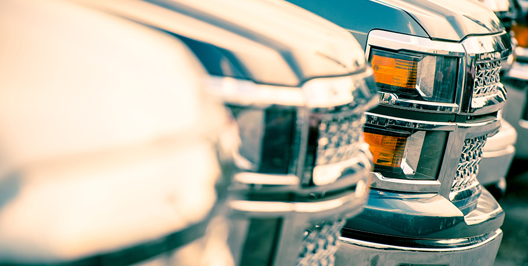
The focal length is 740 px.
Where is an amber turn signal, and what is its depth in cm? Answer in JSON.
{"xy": [394, 71], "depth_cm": 236.8}
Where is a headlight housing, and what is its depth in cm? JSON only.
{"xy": [415, 75], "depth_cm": 236.4}
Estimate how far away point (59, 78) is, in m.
1.462
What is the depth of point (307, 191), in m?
1.715
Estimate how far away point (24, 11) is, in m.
1.527
